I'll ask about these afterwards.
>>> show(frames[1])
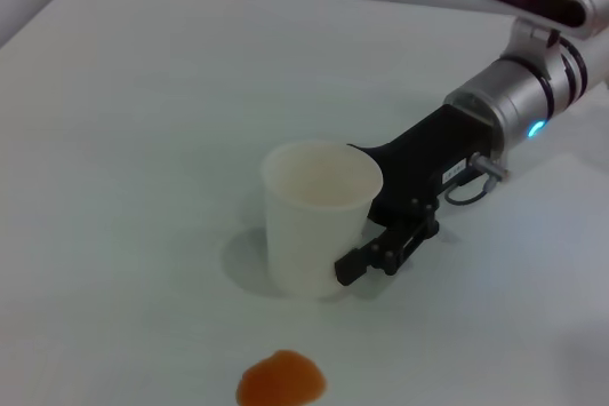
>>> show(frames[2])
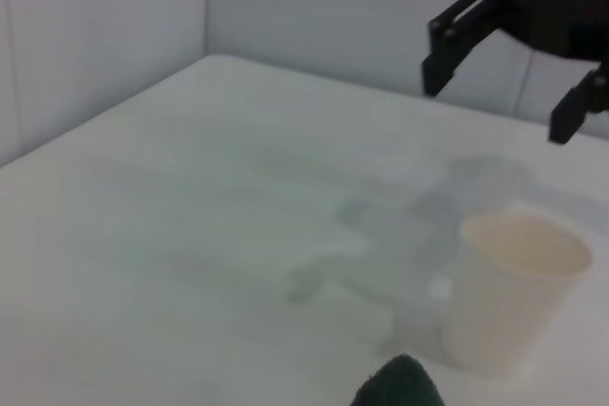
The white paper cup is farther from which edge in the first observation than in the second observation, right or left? right
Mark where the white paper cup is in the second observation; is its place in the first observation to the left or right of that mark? left
